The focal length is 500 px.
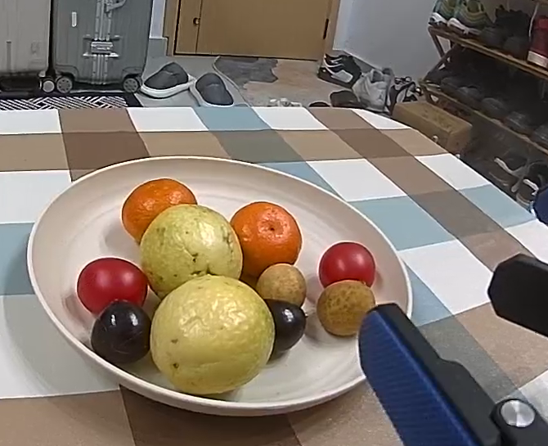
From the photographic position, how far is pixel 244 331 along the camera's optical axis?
213 millimetres

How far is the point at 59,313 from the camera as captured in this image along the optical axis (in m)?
0.237

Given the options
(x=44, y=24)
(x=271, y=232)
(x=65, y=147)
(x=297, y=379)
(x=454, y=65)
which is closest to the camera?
(x=297, y=379)

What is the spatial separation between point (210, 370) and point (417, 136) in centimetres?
48.9

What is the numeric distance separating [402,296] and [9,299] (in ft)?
0.730

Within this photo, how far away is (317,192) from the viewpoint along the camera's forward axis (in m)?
0.365

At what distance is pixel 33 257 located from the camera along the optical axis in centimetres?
24.2

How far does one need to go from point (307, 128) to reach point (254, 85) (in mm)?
1774

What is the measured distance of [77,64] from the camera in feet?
5.470

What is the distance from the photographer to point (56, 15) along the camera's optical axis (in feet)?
5.067

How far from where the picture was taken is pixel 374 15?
2.511 meters

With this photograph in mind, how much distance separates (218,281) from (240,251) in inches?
1.94

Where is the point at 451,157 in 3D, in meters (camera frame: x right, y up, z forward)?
(0.216, 0.071, 0.577)

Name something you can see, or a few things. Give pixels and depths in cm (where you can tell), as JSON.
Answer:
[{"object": "cream plate", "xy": [73, 217], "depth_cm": 30.1}, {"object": "shoe rack", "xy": [529, 4]}]

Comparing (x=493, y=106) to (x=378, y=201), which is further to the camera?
(x=493, y=106)

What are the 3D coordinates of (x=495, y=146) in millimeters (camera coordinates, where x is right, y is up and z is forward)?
(855, 258, 1773)

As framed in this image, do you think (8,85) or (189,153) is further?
(8,85)

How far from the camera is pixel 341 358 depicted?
0.864ft
